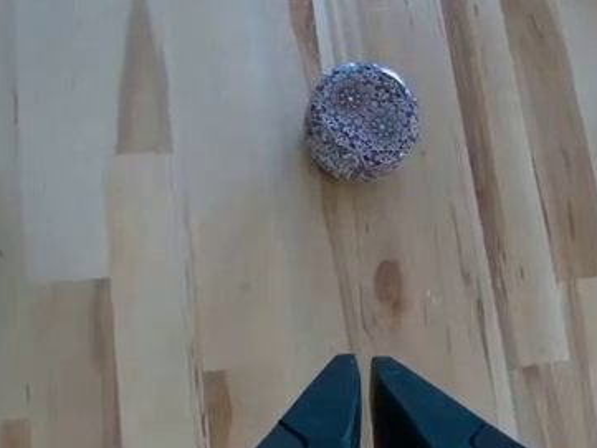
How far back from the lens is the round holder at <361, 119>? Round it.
29cm
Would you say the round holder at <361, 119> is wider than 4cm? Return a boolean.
true
